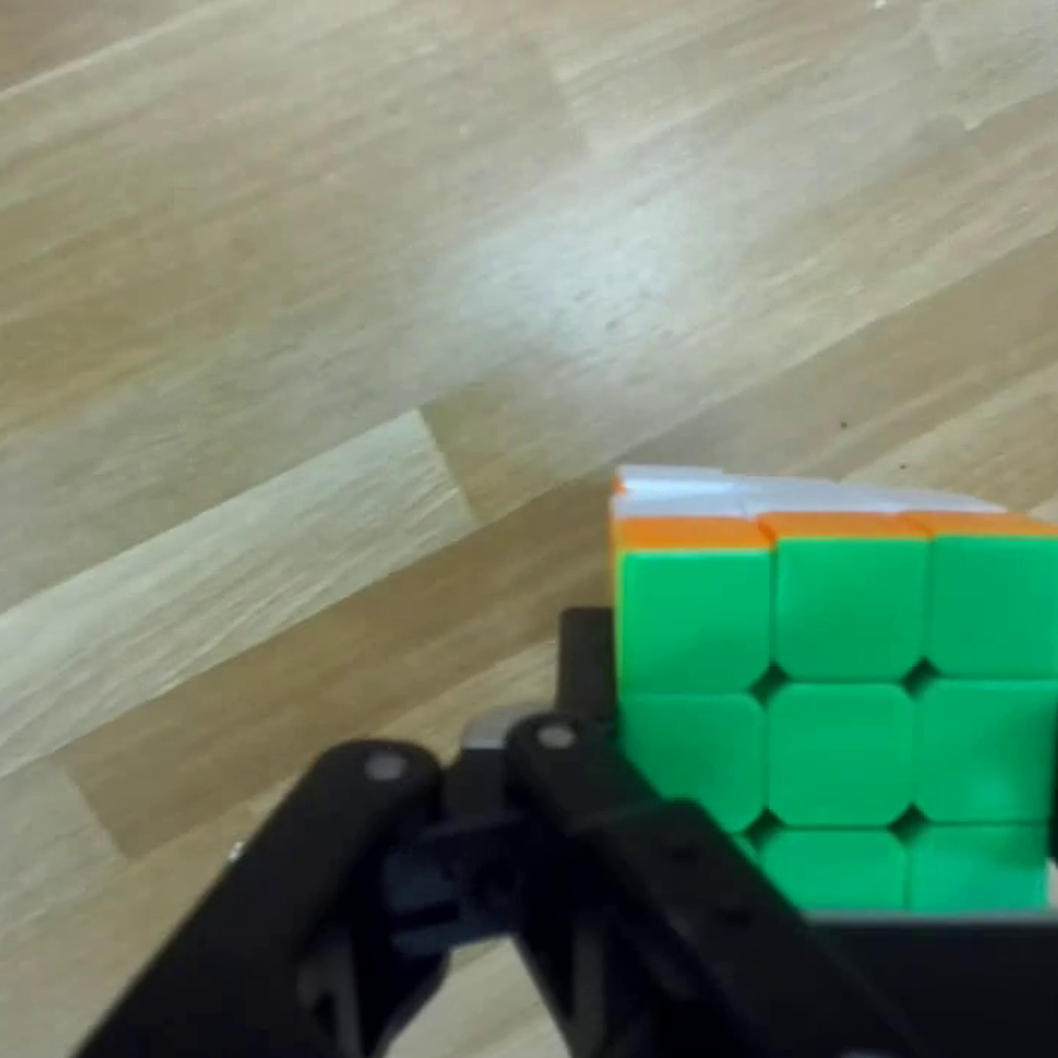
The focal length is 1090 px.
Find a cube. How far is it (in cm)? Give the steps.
Position in the image: (837, 723)
Edge pixels: (767, 754), (912, 754)
Apparent size = 912 - 767 = 145 px
True size ≈ 1.9 cm
Distance from the camera = focal length · true size / apparent size = 1090 · 1.9 / 145 = 14.3 cm
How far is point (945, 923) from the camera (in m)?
0.096
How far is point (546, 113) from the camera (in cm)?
21.4
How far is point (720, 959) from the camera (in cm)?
8.2
